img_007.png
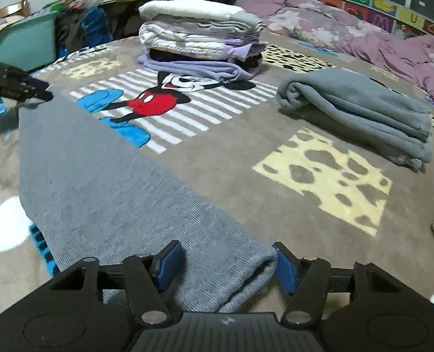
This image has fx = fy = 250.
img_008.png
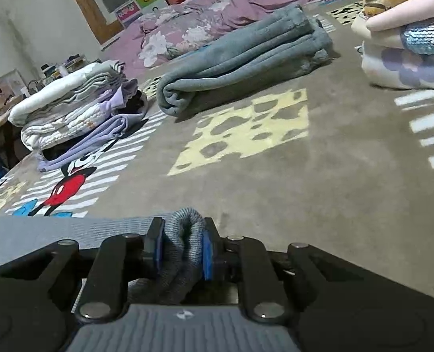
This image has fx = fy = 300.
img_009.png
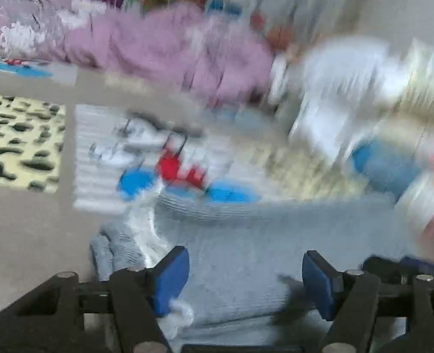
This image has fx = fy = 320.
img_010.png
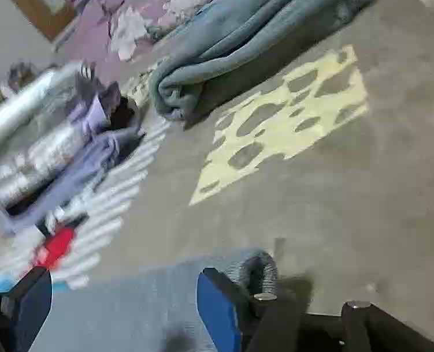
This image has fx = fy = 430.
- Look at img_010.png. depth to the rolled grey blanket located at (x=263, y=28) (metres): 0.376
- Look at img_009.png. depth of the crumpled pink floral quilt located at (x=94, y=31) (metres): 0.856
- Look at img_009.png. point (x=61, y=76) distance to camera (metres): 0.655
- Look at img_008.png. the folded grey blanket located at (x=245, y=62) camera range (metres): 0.360
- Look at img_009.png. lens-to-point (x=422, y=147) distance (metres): 0.593
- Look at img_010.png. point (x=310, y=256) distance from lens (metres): 0.184
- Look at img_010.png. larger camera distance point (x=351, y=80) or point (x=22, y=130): point (x=22, y=130)
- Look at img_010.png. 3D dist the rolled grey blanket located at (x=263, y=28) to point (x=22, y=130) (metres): 0.341
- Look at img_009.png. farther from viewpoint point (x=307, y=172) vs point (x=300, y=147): point (x=300, y=147)
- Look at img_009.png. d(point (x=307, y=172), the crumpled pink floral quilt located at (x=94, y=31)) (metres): 0.747
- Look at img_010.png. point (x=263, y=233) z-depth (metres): 0.221
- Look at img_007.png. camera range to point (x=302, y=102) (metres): 0.313
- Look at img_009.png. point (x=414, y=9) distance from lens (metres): 1.182
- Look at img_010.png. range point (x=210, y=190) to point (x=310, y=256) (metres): 0.126
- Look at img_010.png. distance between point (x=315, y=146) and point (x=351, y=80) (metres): 0.066
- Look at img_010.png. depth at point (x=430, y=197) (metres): 0.159
